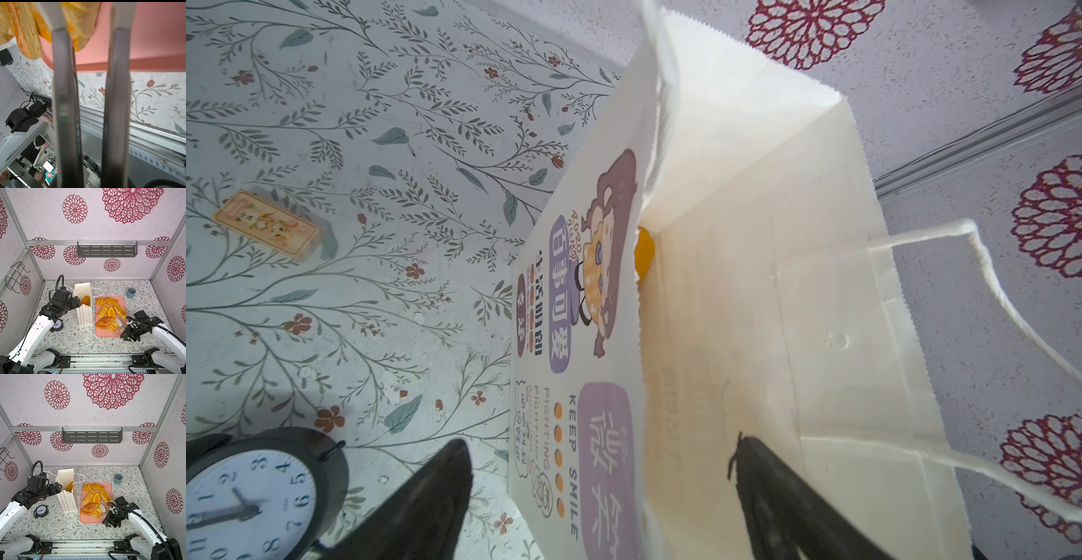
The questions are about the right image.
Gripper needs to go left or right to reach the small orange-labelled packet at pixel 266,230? From what I can see, left.
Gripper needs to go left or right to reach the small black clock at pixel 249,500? From what I can see, left.
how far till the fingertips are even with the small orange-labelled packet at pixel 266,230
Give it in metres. Around 0.181 m forward.
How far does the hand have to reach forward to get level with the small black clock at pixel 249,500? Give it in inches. 2.4 in forward.
